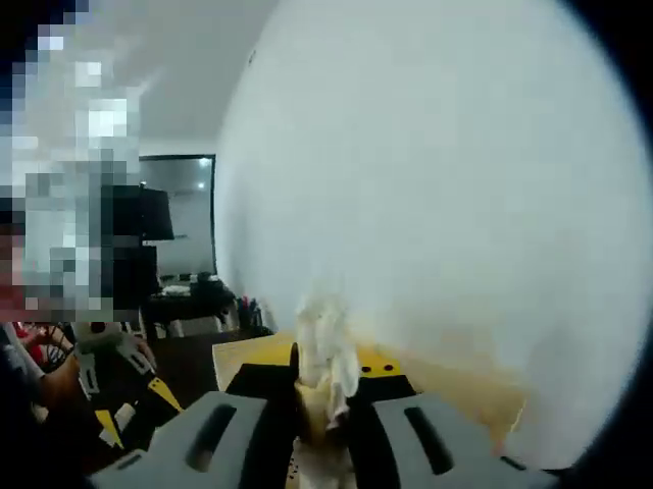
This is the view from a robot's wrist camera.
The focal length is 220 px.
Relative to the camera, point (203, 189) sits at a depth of 2.26 m.
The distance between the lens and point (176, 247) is 2.13 m.
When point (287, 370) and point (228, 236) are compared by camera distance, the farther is point (228, 236).
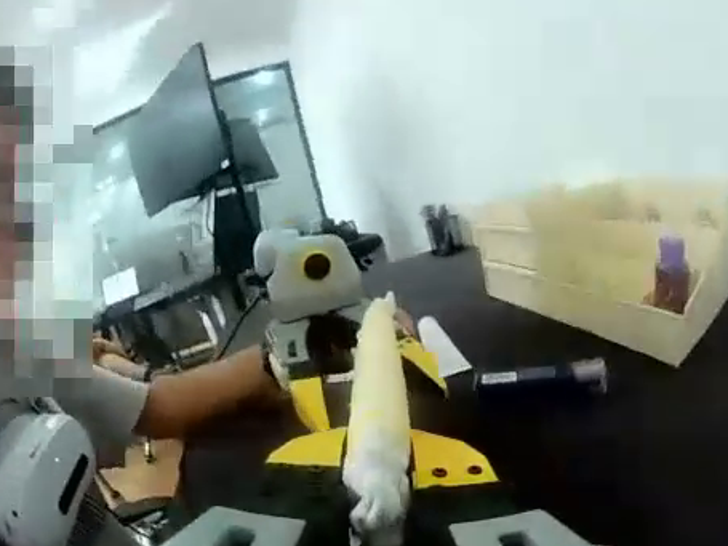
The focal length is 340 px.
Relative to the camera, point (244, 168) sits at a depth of 1.33 m.
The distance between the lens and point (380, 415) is 0.10 m.
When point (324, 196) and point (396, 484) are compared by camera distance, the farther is point (324, 196).
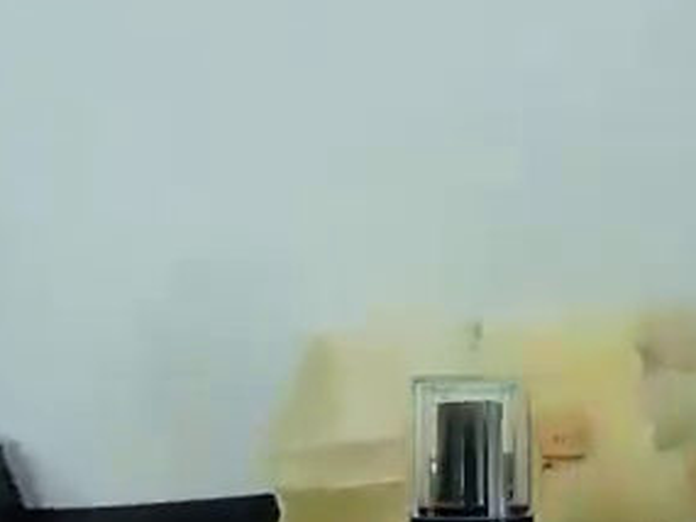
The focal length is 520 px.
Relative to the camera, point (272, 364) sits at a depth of 0.44 m.
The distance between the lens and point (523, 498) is 0.09 m.
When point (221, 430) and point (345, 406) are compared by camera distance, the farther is point (221, 430).
